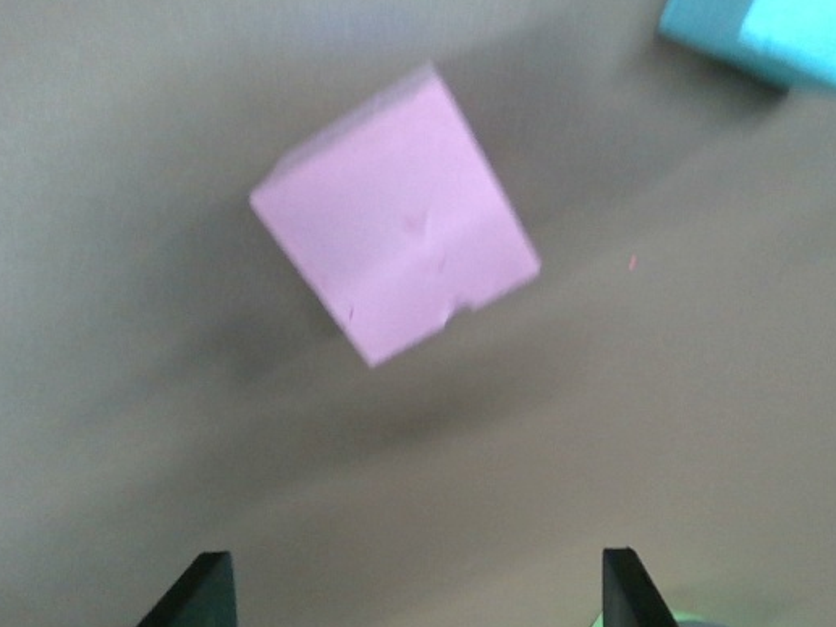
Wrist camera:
- Switching this landscape shot to portrait by rotating it 90 degrees to the left, is the loose pink block at (395,215) above or below the light blue block at (820,10)?
a: above
b: below
- b
- A person stands across from the camera looking straight at it. To that person, is the light blue block at (820,10) on the left or right side of the loose pink block at (395,215)?
a: right
b: left
- b
